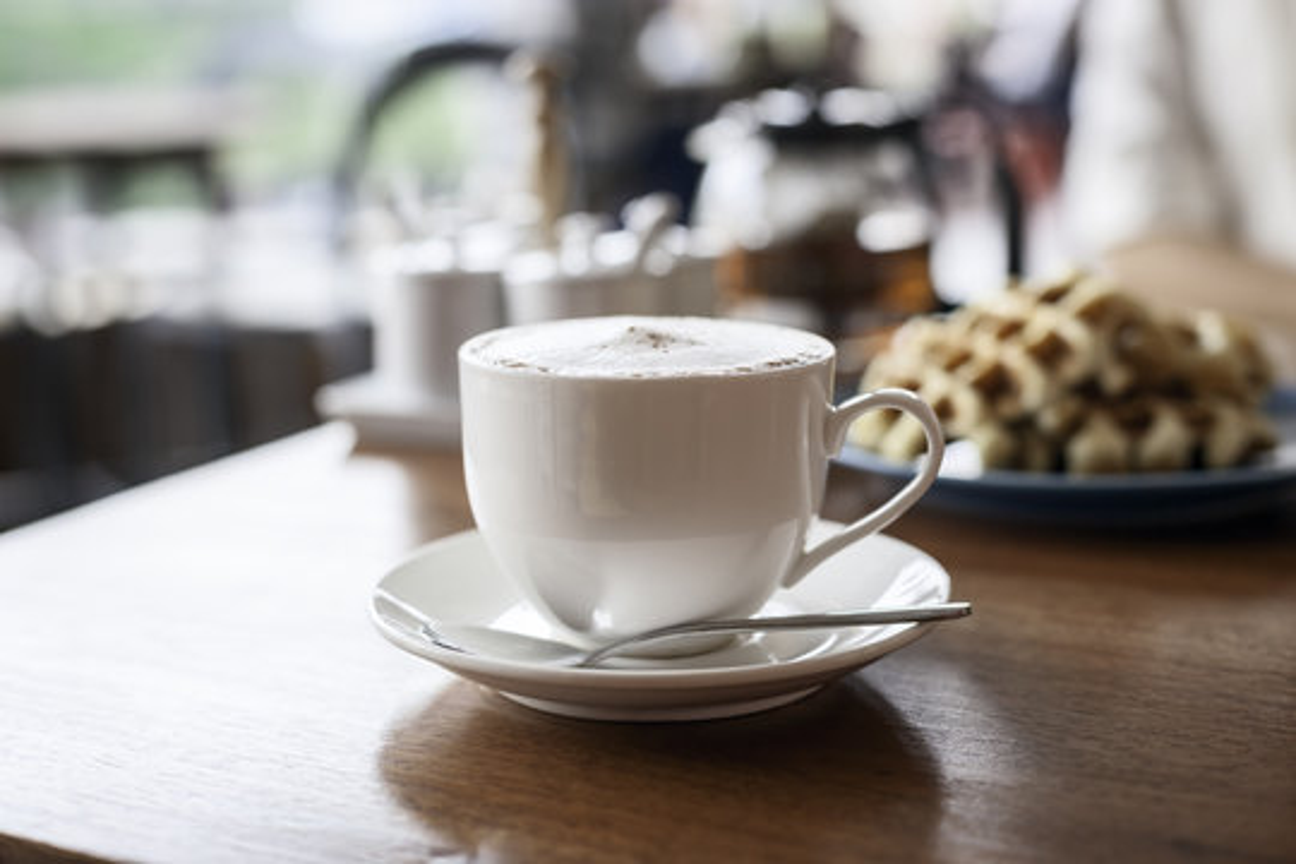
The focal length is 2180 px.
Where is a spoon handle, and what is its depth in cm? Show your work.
Position in the image: (783, 627)
Edge pixels: (577, 666), (970, 608)
Apparent size = sqrt((970 - 577)^2 + (666 - 608)^2) = 397 px
True size ≈ 9.9 cm
Distance = focal length * true size / apparent size = 2180 * 9.9 / 397 = 54.4 cm
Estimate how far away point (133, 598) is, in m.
0.65
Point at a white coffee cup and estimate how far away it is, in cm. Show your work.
Position in the image: (661, 466)
Edge pixels: (469, 466), (939, 462)
Apparent size = sqrt((939 - 469)^2 + (466 - 462)^2) = 470 px
True size ≈ 11.7 cm
Distance = focal length * true size / apparent size = 2180 * 11.7 / 470 = 54.3 cm
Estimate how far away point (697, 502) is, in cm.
53.7
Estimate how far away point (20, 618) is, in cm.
63.3
